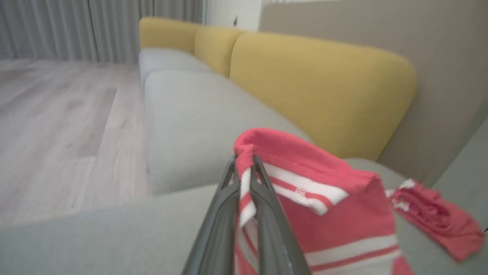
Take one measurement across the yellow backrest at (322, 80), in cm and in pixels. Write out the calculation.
Real size: about 41.6 cm
Edges: (313, 139), (328, 41)
Apparent size = sqrt((328 - 313)^2 + (139 - 41)^2) = 99 px
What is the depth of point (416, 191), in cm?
38.2
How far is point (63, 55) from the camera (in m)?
2.524
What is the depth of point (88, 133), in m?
1.117
